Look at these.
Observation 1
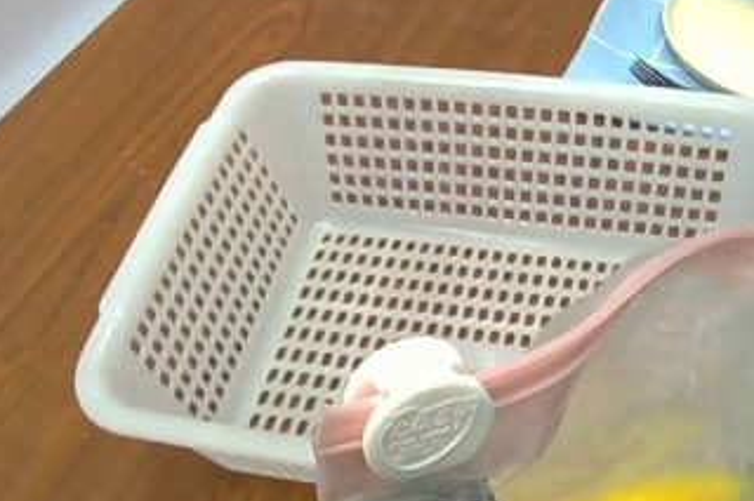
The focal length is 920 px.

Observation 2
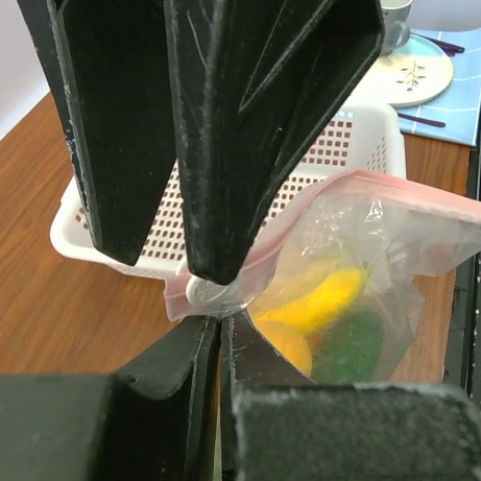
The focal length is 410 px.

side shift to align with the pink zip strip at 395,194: right: 0.086 m
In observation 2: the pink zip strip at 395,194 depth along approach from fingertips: 0.073 m
